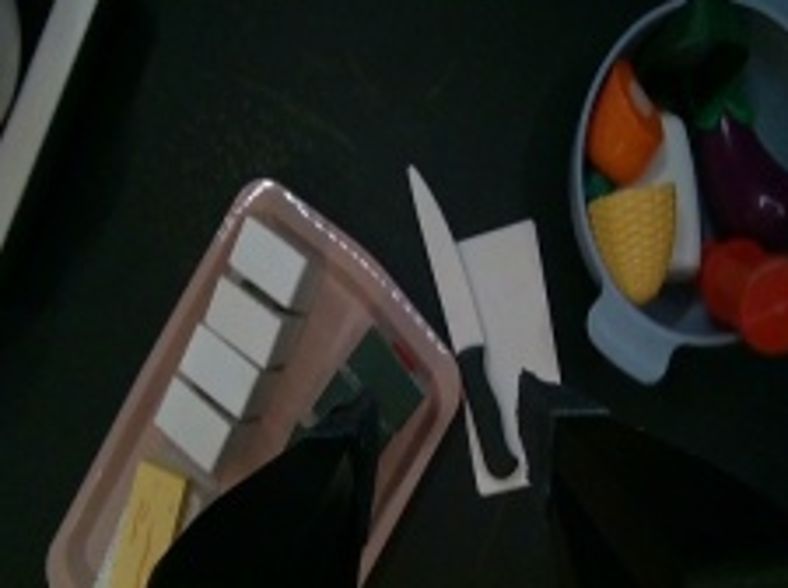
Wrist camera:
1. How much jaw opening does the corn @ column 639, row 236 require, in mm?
around 30 millimetres
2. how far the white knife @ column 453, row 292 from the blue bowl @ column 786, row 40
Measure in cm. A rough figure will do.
around 17 centimetres
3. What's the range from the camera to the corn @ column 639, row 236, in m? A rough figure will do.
around 0.23 metres
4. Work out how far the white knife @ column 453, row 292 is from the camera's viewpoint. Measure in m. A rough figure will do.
around 0.30 metres
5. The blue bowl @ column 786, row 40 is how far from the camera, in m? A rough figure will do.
around 0.24 metres
